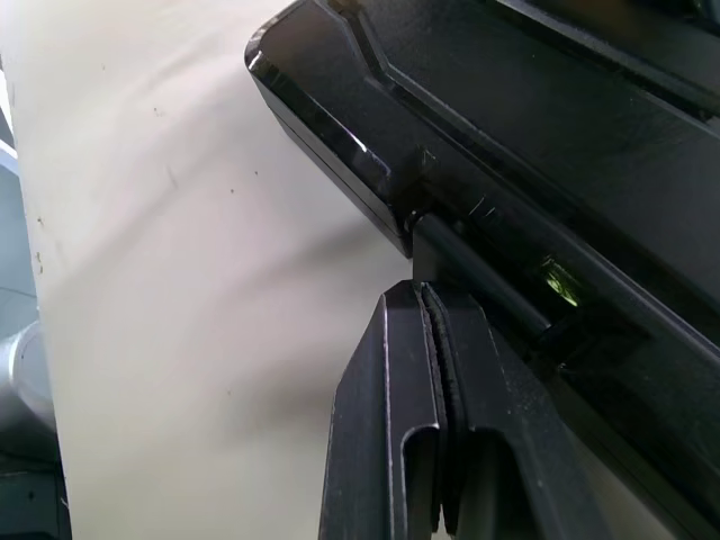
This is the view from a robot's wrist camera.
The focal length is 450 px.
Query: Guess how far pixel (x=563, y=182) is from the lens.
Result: 78 millimetres
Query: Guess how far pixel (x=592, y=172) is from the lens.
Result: 78 millimetres
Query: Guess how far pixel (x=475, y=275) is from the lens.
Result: 80 millimetres
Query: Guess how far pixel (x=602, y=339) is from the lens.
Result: 69 millimetres
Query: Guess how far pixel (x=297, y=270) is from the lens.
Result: 120 millimetres
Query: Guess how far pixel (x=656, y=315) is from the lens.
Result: 68 millimetres
